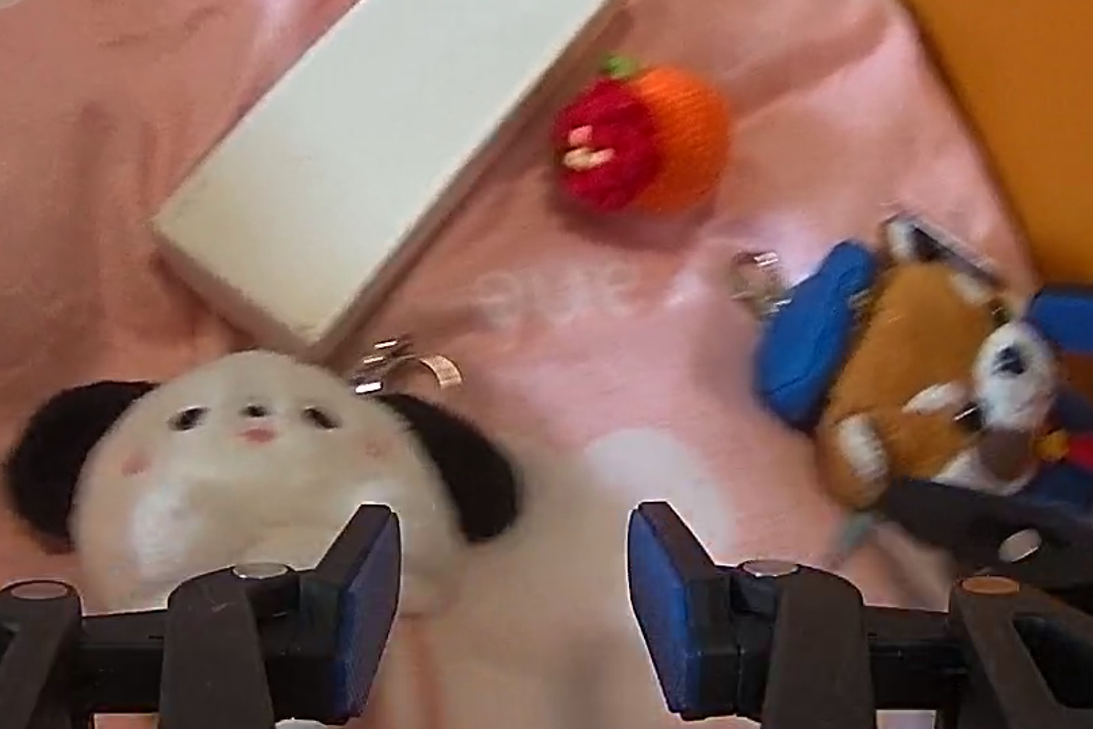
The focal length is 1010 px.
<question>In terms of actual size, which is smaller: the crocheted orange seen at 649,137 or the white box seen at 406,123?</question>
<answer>The crocheted orange</answer>
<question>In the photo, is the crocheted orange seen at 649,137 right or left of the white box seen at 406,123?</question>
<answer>Right</answer>
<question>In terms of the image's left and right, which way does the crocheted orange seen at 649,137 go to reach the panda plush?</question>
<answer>Left</answer>
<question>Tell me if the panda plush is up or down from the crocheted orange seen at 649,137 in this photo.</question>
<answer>Down</answer>
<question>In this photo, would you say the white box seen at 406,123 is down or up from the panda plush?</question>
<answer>Up</answer>
